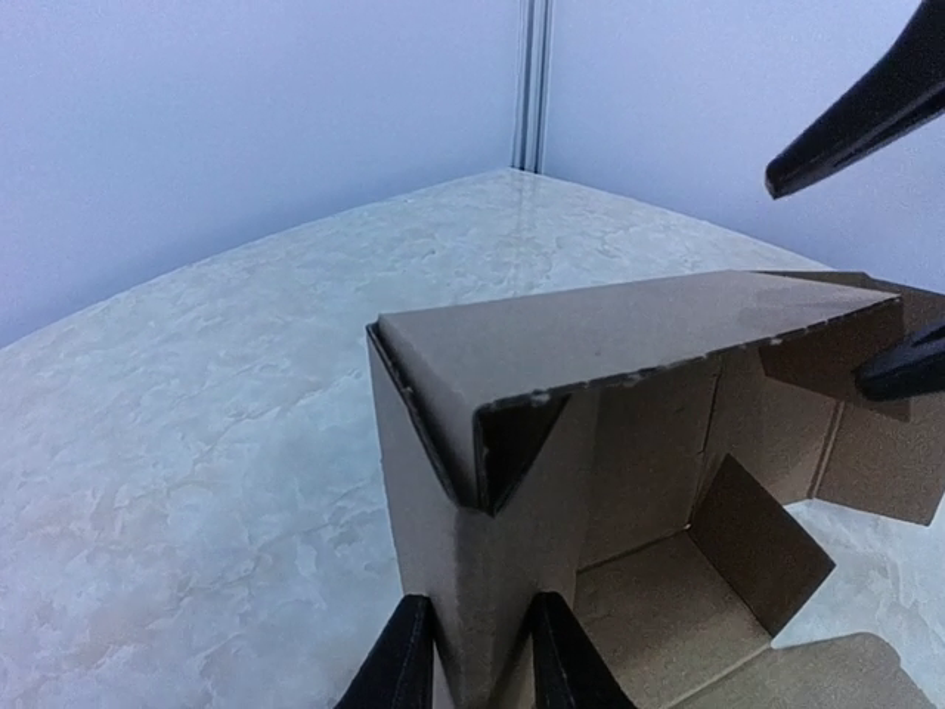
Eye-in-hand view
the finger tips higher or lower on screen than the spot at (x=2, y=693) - higher
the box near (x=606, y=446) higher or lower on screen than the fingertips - higher
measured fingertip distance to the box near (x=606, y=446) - 7 centimeters
